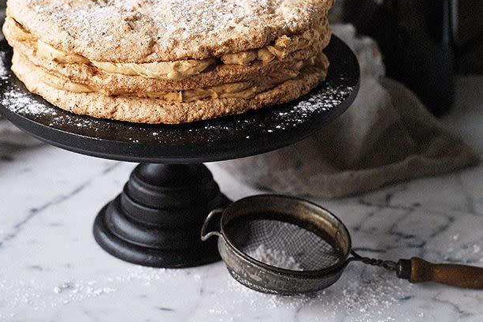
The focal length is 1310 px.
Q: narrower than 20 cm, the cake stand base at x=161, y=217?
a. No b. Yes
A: b. Yes
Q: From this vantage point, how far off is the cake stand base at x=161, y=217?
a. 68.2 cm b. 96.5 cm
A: b. 96.5 cm
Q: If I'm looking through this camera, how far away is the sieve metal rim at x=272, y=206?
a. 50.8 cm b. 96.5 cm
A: b. 96.5 cm
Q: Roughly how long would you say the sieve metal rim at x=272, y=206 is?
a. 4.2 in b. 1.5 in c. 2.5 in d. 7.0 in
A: a. 4.2 in
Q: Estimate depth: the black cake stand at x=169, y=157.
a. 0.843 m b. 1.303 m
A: a. 0.843 m
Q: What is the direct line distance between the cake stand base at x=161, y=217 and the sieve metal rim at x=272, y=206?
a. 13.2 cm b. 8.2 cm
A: b. 8.2 cm
